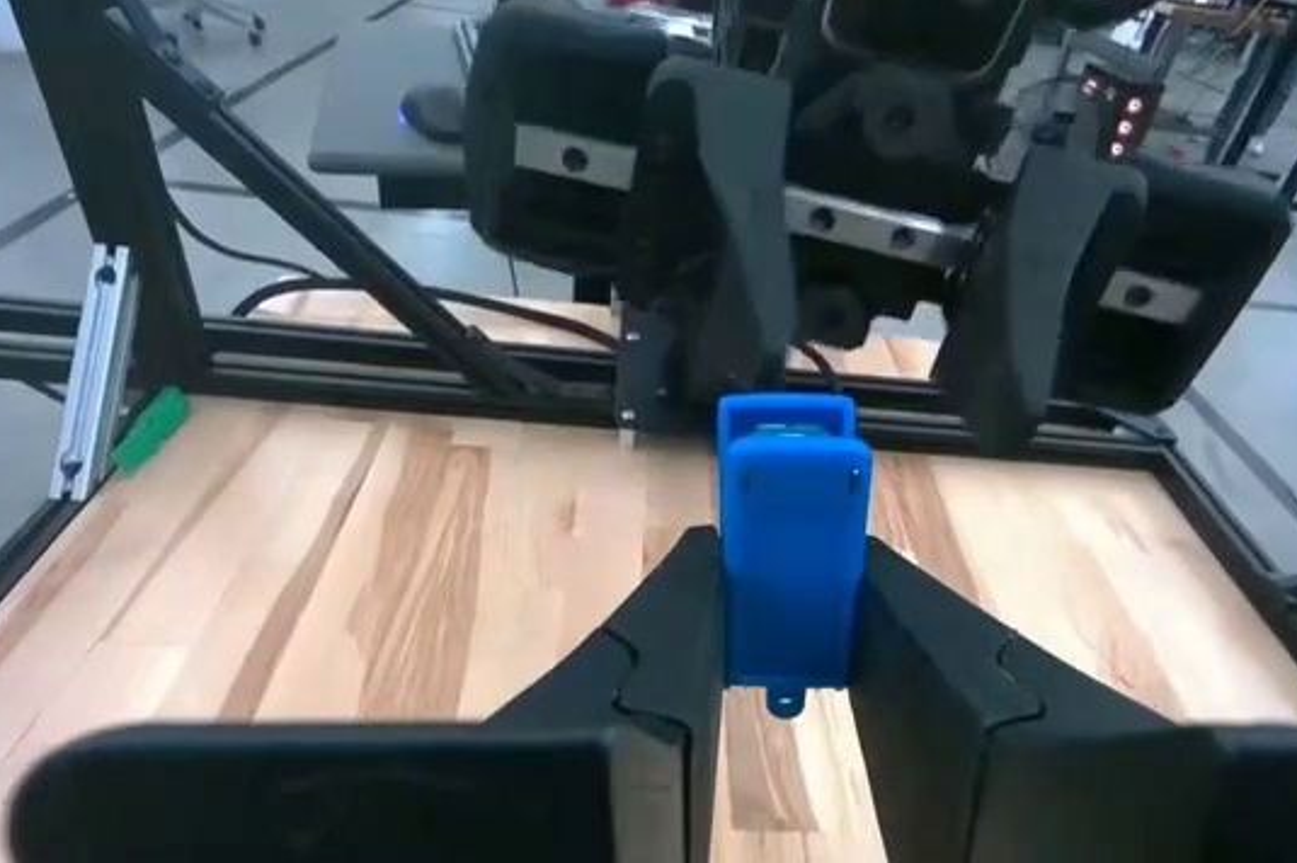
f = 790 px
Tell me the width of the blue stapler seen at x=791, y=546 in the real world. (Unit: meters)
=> 0.016 m
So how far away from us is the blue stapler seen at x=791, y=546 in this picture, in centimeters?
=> 9.2 cm
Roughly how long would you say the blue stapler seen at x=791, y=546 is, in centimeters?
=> 4.1 cm
